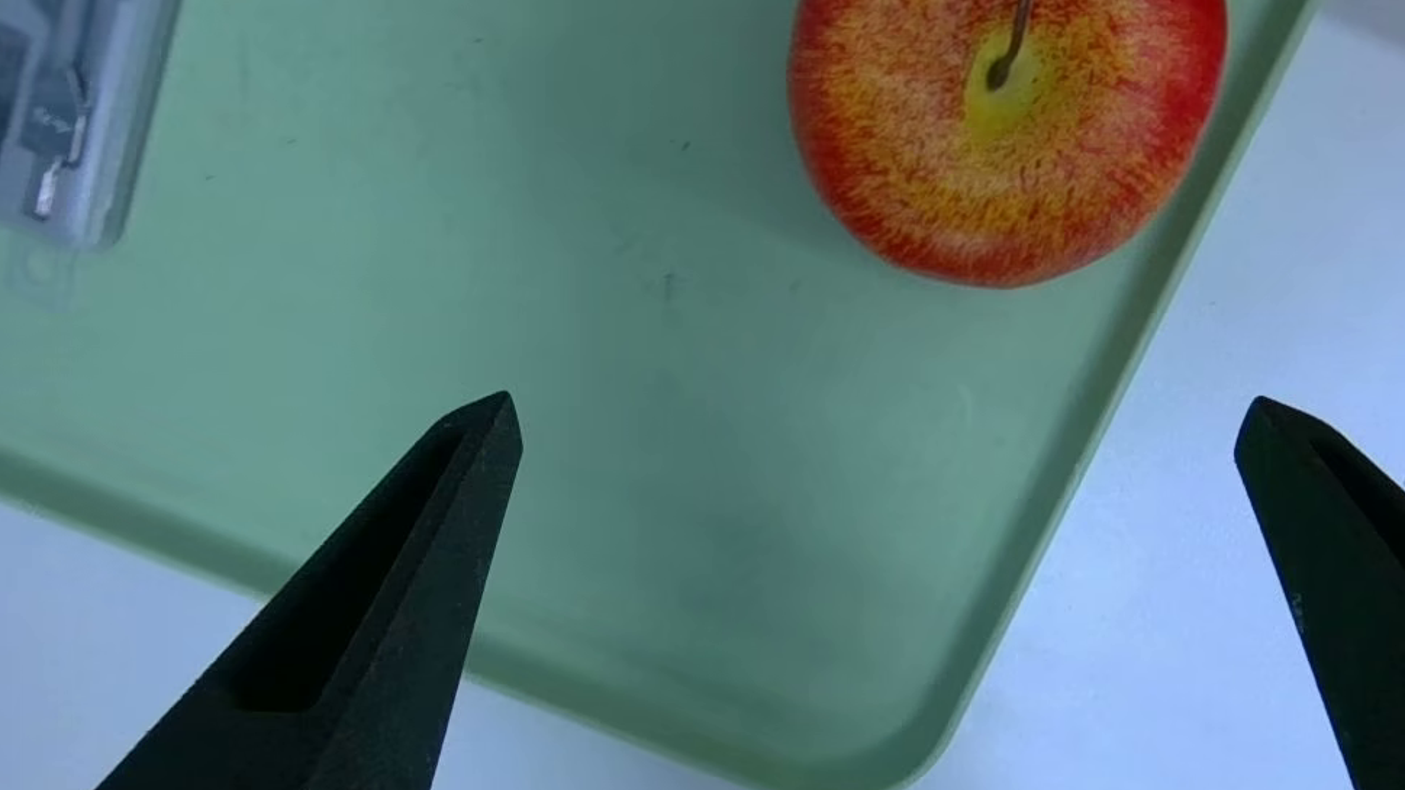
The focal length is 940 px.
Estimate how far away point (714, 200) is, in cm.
22.0
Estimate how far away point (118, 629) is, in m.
0.258
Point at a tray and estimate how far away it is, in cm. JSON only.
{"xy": [473, 193], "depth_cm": 22.2}
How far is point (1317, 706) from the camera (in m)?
0.245
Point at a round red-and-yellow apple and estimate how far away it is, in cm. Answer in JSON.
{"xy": [995, 154], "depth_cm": 15.3}
